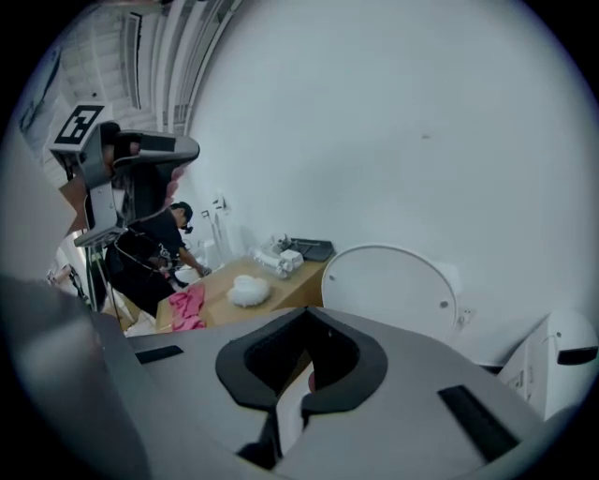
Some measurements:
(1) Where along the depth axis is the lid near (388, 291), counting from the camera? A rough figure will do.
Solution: 29 cm
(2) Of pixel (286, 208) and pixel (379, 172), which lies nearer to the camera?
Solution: pixel (379, 172)
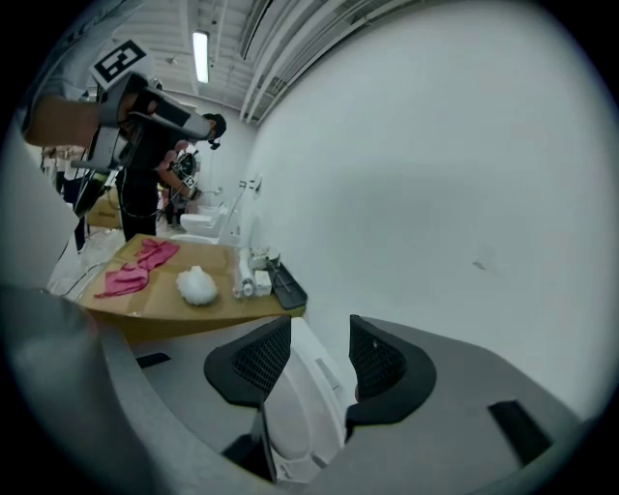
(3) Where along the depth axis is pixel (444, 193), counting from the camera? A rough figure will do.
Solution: 23 cm
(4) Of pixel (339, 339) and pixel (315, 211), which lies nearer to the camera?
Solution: pixel (339, 339)
